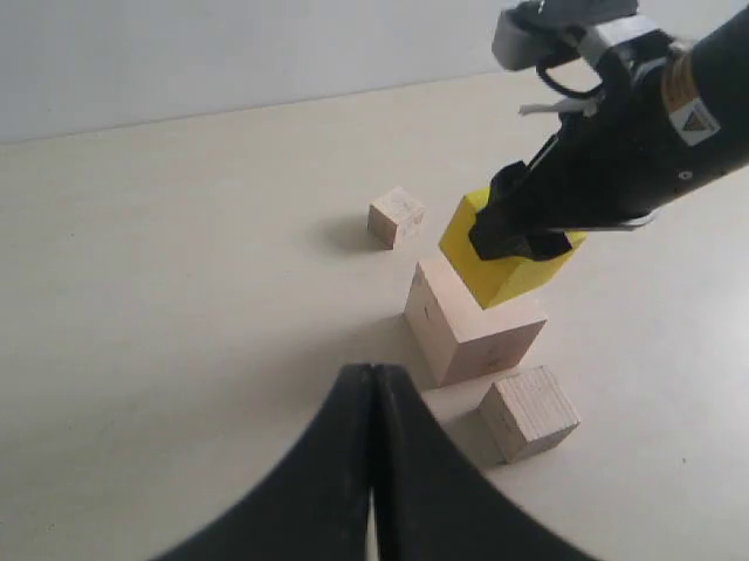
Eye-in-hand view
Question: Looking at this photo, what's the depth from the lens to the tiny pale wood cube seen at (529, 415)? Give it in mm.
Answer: 418 mm

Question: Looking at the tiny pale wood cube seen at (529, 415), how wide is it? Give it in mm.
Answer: 66 mm

